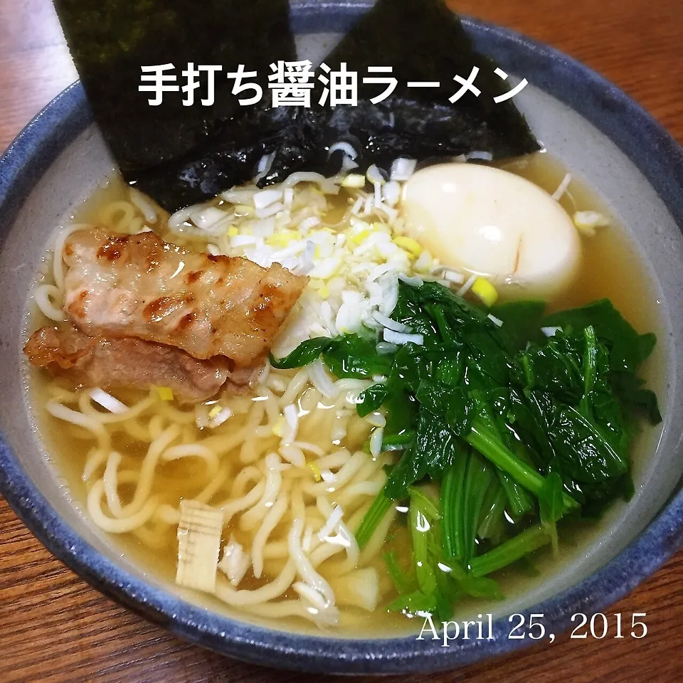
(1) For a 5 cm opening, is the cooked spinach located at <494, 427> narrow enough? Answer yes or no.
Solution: no
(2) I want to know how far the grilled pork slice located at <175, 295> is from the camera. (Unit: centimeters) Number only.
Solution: 25.8
